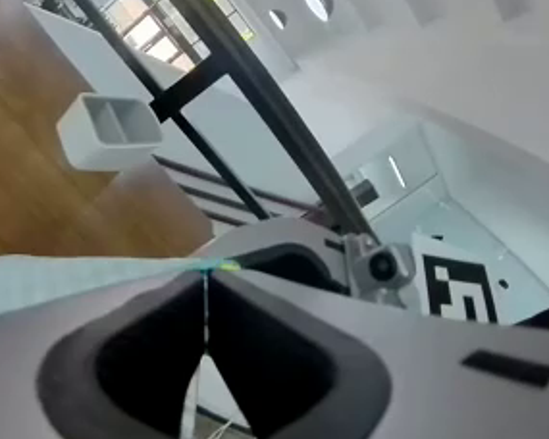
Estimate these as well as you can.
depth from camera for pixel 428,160 158.4 inches
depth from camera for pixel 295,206 106.8 inches
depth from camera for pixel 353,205 32.8 inches
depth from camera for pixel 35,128 10.7 inches
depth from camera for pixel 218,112 80.1 inches
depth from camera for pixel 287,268 7.5 inches
